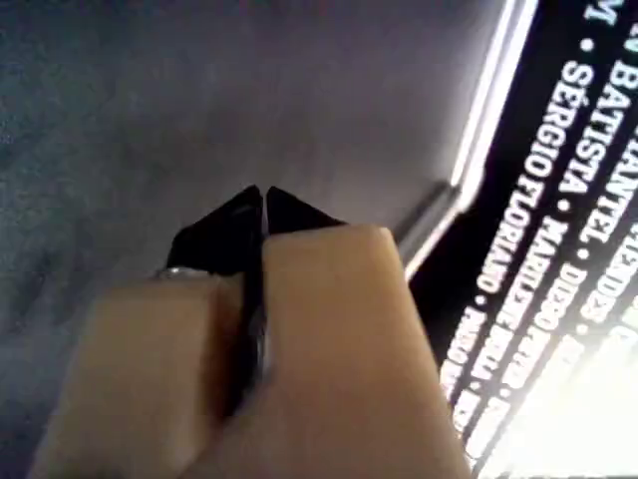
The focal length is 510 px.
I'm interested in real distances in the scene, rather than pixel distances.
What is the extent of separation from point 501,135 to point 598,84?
117 mm

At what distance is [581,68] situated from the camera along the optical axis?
0.53 metres

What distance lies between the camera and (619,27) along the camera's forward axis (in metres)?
0.49

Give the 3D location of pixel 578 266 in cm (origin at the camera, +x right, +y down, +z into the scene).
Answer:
(32.0, 1.1, 65.2)

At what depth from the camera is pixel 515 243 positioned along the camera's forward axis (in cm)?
68.5

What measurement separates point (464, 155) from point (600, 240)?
21.3 centimetres

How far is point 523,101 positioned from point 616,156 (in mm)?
116

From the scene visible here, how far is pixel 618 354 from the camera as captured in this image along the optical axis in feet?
2.25

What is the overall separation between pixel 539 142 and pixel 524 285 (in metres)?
0.21

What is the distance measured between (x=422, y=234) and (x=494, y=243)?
212 mm

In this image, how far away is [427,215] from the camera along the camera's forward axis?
547mm

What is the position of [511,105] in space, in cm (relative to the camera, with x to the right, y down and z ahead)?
(21.1, -17.5, 58.7)

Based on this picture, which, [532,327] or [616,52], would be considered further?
[532,327]

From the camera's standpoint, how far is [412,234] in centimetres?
53.1

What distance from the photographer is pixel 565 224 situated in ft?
2.07

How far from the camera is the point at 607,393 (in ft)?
2.40

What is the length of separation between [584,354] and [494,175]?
0.954 feet

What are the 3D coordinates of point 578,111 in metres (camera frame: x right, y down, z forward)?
(0.272, -0.159, 0.553)

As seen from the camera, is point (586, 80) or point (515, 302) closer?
point (586, 80)

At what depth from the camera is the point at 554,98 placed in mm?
559
